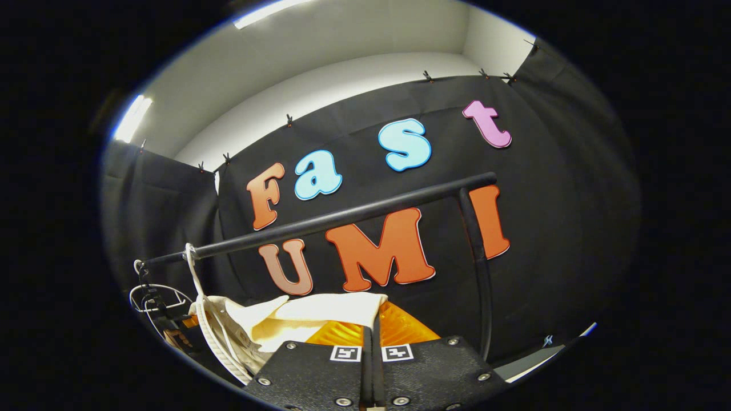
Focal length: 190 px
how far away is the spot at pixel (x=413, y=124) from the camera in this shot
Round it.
roughly 0.71m
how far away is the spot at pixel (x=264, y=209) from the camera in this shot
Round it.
roughly 0.85m
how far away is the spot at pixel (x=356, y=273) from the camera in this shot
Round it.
roughly 0.69m
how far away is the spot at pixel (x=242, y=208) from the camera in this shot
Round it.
roughly 0.90m
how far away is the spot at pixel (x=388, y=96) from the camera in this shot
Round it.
roughly 0.77m
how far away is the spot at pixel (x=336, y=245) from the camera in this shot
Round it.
roughly 0.71m
